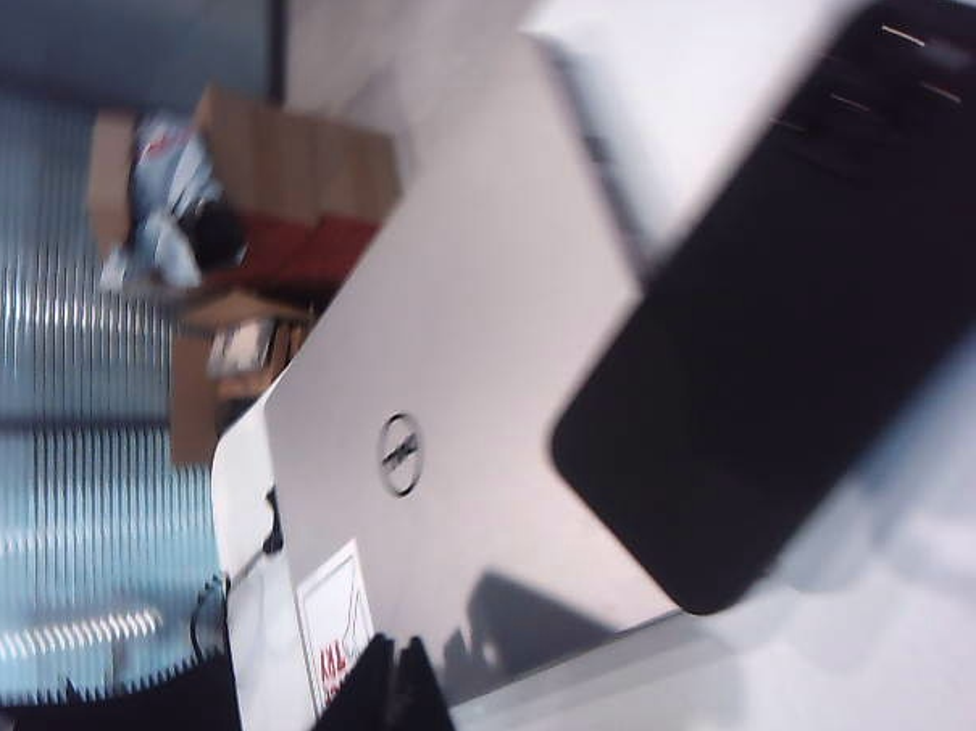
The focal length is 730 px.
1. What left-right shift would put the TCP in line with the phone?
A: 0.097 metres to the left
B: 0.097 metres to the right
B: 0.097 metres to the right
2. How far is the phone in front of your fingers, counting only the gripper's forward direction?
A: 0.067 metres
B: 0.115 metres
B: 0.115 metres
